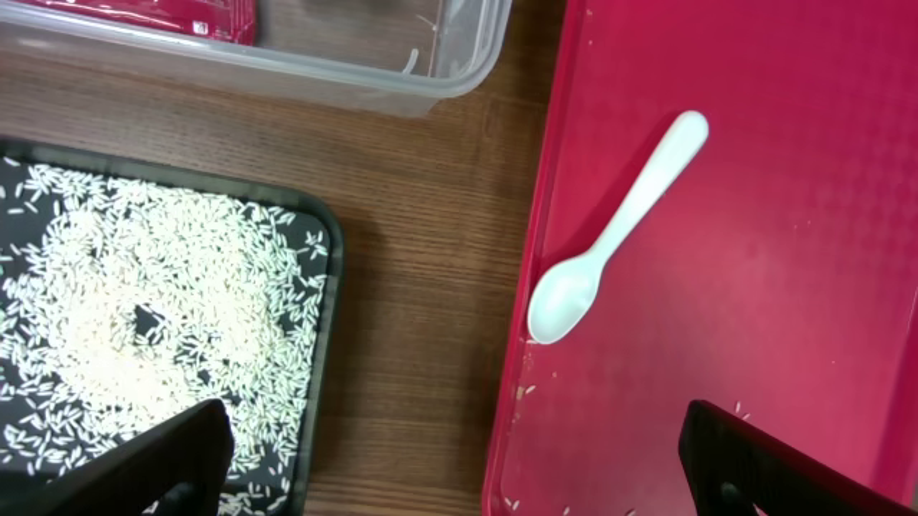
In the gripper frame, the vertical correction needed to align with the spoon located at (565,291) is 2.3 inches down.
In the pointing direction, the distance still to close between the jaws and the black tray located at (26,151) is 5.5 inches.
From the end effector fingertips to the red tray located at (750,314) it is 10.6 inches.
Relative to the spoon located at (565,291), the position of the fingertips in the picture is lower.
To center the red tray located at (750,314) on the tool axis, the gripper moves 7.2 inches to the right and 3.4 inches down.
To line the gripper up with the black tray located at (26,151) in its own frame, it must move 0.9 inches up.
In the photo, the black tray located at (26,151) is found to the left of the gripper.
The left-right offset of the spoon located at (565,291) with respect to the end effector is 2.3 inches to the right.
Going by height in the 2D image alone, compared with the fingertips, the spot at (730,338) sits higher.
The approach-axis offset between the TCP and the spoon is 6.1 inches.
